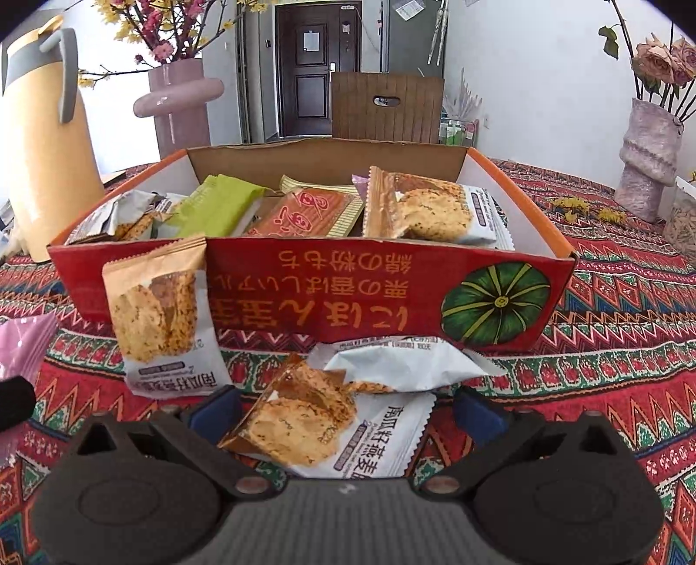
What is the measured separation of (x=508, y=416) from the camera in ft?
0.289

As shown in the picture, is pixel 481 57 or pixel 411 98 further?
pixel 481 57

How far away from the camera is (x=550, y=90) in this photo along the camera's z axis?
0.832 m

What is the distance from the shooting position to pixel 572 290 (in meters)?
0.227

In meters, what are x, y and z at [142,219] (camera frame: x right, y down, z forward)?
(-0.142, -0.065, 0.183)

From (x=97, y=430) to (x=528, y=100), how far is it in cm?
158.8

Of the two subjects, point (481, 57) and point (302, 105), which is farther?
point (302, 105)

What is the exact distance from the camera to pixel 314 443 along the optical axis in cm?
12.3

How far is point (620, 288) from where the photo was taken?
0.233 m

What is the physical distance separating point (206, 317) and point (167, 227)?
113mm

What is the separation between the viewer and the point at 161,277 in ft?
0.432

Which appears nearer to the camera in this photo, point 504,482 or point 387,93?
point 504,482

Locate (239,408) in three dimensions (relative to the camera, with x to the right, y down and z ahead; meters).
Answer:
(-0.046, 0.040, 0.126)

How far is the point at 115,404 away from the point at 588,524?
0.206m

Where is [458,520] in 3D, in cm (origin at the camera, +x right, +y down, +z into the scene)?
(1.9, 3.5, 4.5)

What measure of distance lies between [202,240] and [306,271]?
0.166 feet

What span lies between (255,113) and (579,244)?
3723 mm

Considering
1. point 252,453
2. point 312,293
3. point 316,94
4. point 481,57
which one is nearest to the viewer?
point 252,453

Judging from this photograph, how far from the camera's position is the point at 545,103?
0.889 m

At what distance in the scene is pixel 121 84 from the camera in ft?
5.392

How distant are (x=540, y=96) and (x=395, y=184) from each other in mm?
1341

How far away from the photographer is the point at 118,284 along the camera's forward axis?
0.431 feet

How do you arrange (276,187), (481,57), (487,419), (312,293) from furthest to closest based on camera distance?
(481,57)
(276,187)
(312,293)
(487,419)
